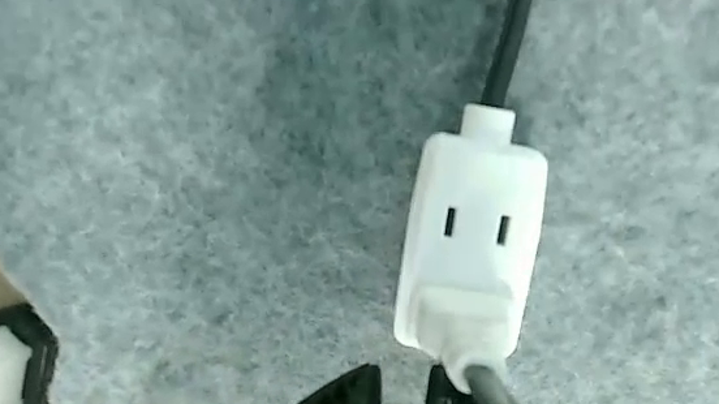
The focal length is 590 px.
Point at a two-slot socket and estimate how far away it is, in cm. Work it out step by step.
Position in the image: (470, 231)
Edges: (405, 234), (534, 260)
Size in pixels = √((534 − 405)² + (260 − 234)²) = 132 px
Physical size ≈ 2.9 cm
Depth = focal length × physical size ÷ size in pixels = 590 × 2.9 ÷ 132 = 13.0 cm
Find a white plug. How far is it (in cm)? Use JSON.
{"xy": [464, 327], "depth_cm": 11.5}
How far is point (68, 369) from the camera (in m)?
0.155
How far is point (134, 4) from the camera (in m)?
0.135
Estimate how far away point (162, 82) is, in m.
0.139
